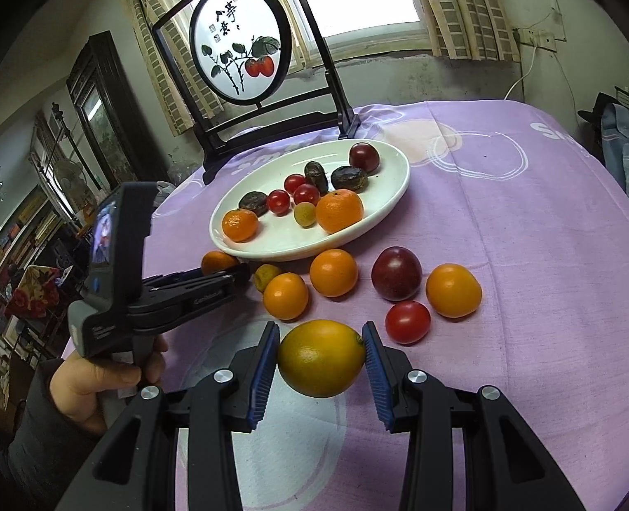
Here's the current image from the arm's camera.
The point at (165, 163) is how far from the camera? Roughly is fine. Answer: Maybe 142 centimeters.
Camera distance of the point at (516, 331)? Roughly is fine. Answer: Approximately 13 centimeters.
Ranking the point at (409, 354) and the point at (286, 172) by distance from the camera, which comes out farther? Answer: The more distant is the point at (286, 172).
